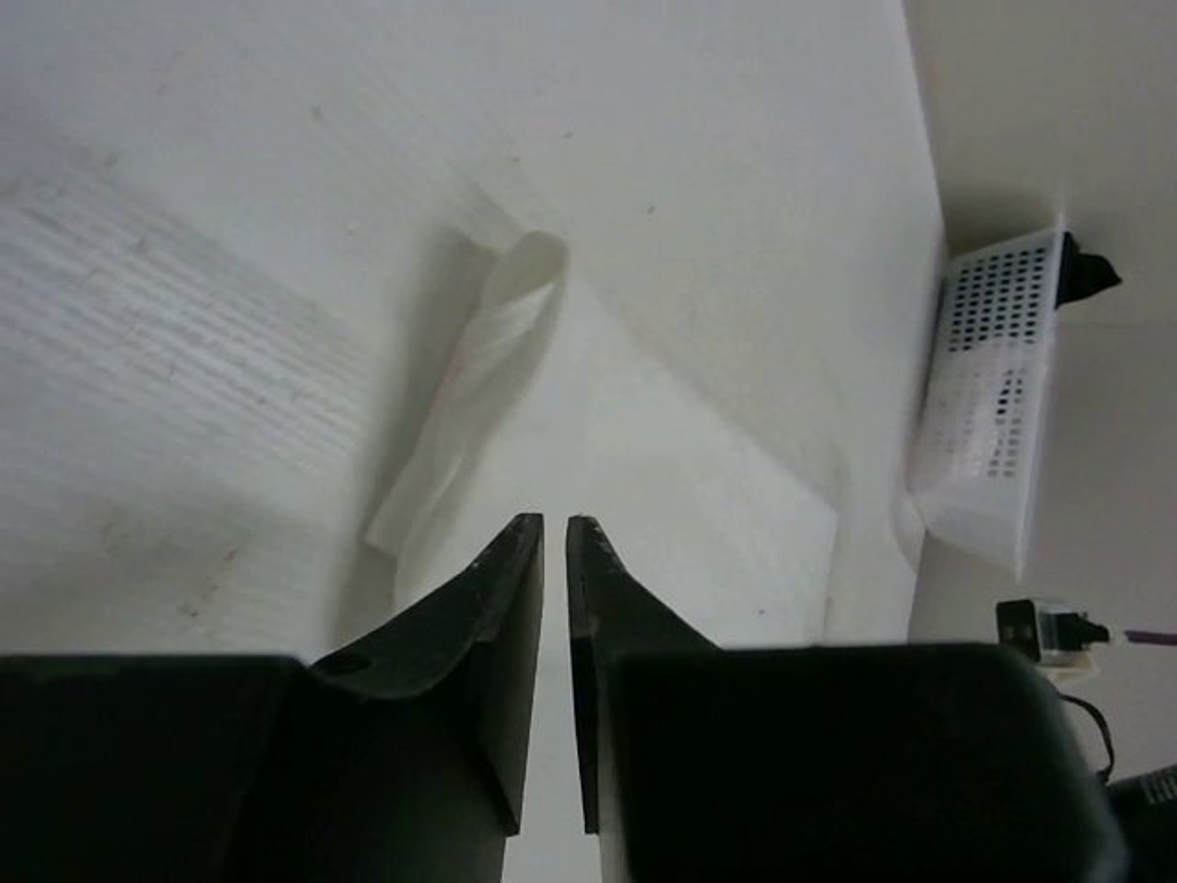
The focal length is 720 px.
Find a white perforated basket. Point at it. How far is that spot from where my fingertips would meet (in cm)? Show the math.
Where the fingertips would meet: at (551, 532), depth ≈ 14.9 cm
White perforated basket: at (979, 451), depth ≈ 68.0 cm
Forward = object depth − fingertip depth = 68.0 − 14.9 = 53.1 cm
Right of the fingertips ≈ 39.1 cm
Down from the fingertips ≈ -1.7 cm
Total distance = √(forward² + right² + down²) = √(53.1² + 39.1² + (-1.7)²) = 66.0 cm
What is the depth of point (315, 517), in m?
0.17
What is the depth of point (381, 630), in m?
0.09
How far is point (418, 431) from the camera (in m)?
0.19
